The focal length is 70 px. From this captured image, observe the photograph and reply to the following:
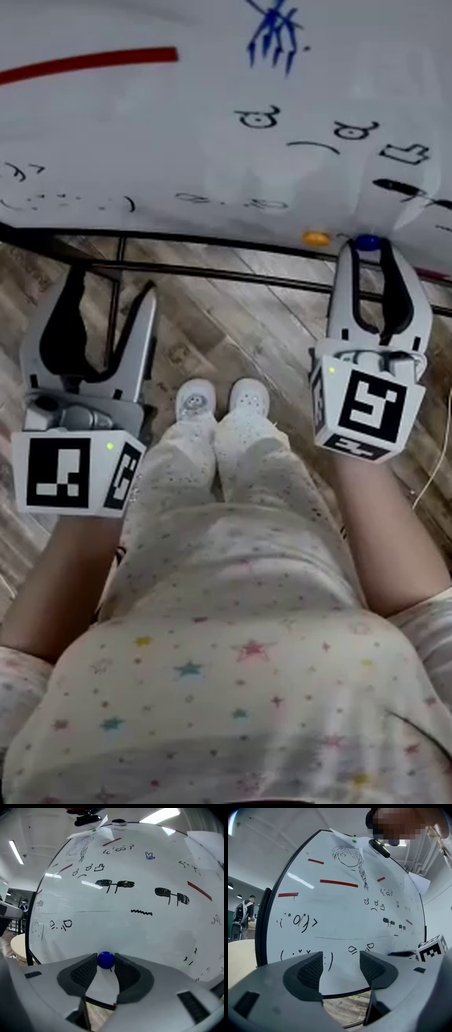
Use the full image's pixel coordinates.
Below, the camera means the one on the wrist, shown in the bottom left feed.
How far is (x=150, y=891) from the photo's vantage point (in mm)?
105

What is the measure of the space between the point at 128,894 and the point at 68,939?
0.494ft

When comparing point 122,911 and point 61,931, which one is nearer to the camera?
point 122,911

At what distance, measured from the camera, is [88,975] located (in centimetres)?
7.2

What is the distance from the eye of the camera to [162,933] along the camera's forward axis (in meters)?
0.092

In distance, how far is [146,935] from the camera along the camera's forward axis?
0.097 meters

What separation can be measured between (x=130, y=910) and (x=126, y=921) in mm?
19

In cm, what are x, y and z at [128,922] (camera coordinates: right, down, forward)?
(2.7, 0.4, 10.6)

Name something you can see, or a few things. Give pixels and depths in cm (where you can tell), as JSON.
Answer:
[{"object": "magnet", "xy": [106, 960], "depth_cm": 9.8}, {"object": "red stroke", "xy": [199, 890]}]

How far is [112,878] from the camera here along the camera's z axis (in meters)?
0.124

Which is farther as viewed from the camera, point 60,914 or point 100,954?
point 60,914

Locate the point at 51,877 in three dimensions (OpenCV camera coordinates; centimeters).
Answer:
(-26.0, -18.7, 18.9)

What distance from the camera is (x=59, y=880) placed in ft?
0.545

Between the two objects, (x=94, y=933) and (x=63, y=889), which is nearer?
(x=94, y=933)

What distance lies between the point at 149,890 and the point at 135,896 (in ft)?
0.100

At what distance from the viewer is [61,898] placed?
0.147m

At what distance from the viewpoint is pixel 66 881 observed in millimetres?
154

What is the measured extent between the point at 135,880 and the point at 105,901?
7.0cm
